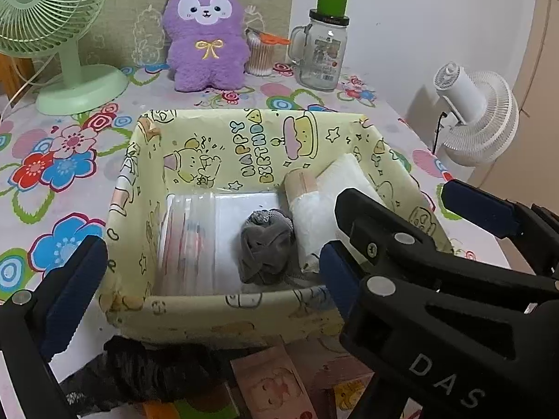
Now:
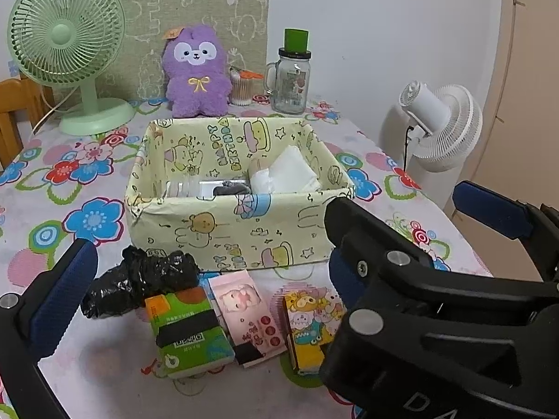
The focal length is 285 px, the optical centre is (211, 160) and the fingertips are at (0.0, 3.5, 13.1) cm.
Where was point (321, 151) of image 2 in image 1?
[397, 174]
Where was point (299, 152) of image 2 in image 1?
[357, 163]
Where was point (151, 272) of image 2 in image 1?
[149, 374]
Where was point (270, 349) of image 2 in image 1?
out of view
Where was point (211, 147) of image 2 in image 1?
[234, 152]
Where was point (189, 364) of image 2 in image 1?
out of view
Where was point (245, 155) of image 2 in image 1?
[280, 163]
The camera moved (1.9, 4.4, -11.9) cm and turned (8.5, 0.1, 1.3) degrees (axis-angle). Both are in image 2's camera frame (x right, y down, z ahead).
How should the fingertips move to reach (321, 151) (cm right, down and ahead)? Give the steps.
Same point in image 1: (397, 174)
Lens distortion: too large to triangulate
Depth ≈ 28.9 cm
Right of the camera ≈ 11.7 cm
Down from the camera ≈ -0.9 cm
From the fingertips = (right, down, depth) − fingertips = (11.7, -0.9, 28.9) − (0.0, 3.5, 13.1) = (11.7, -4.4, 15.8) cm
Between the fingers? no
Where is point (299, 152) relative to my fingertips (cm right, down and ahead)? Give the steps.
Same point in image 1: (357, 163)
Lens distortion: too large to triangulate
Depth ≈ 34.2 cm
Right of the camera ≈ 10.9 cm
Down from the camera ≈ -1.0 cm
From the fingertips = (right, down, depth) − fingertips = (10.9, -1.0, 34.2) − (0.0, 3.5, 13.1) = (10.9, -4.5, 21.1) cm
Between the fingers? no
